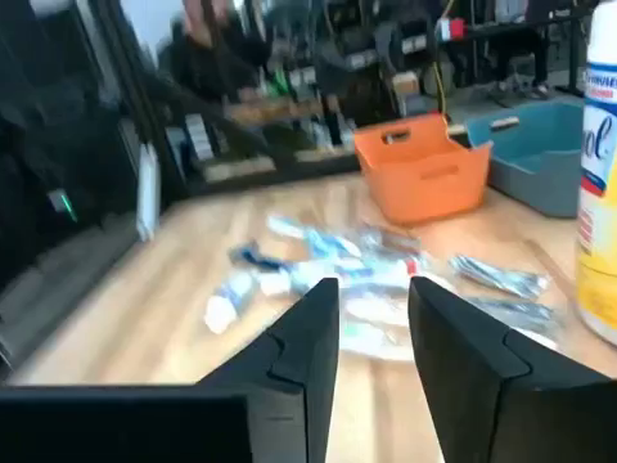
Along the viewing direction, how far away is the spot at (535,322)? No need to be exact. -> 12 inches.
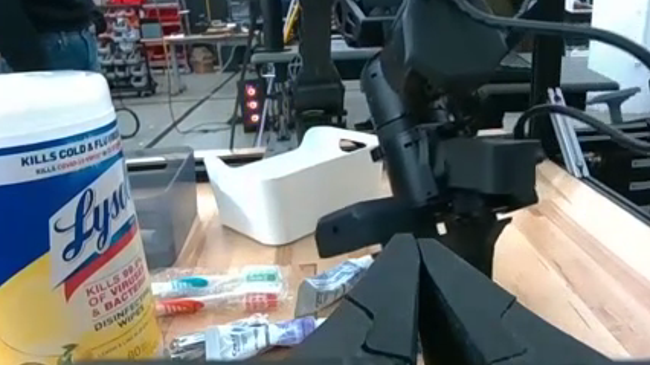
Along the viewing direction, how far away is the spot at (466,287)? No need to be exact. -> 3 inches.
